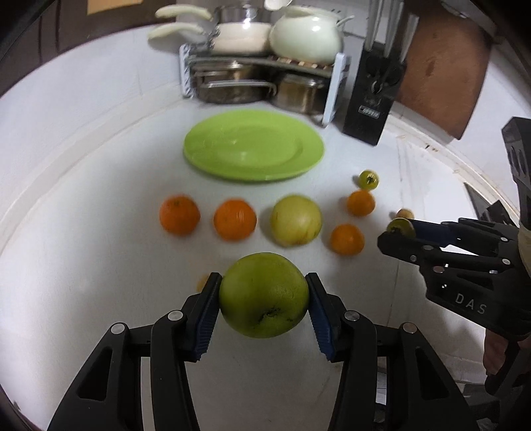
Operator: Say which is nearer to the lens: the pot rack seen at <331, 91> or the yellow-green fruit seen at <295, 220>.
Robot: The yellow-green fruit.
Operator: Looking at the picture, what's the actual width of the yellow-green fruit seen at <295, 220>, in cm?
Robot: 4.9 centimeters.
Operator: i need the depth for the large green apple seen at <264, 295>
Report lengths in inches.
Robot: 3.7 inches.
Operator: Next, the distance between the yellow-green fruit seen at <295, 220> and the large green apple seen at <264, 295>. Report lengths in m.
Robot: 0.092 meters.
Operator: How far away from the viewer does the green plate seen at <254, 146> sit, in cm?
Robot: 30.7 centimeters.
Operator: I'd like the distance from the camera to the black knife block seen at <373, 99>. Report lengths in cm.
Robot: 30.3 centimeters.
